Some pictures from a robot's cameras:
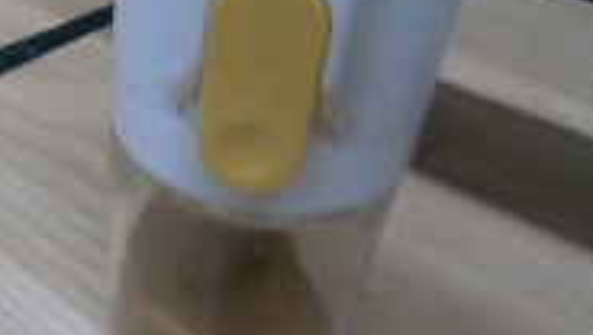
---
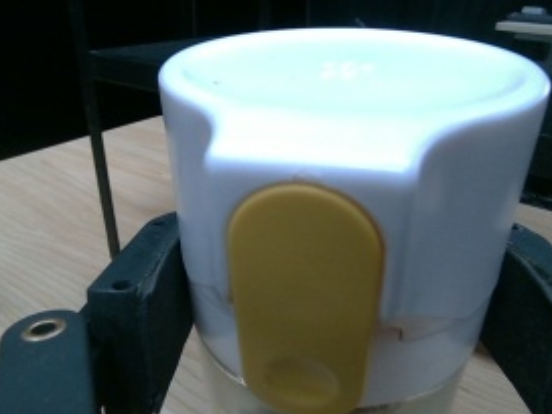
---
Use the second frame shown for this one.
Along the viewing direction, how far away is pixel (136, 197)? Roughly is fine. About 0.30m
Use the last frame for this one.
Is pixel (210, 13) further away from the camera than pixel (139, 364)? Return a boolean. True
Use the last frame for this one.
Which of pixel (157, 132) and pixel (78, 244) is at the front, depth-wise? Pixel (78, 244)
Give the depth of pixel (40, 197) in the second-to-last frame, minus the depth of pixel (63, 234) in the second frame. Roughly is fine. -0.13m
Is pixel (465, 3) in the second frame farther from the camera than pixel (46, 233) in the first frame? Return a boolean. True
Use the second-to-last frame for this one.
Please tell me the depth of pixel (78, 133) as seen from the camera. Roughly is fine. About 0.16m
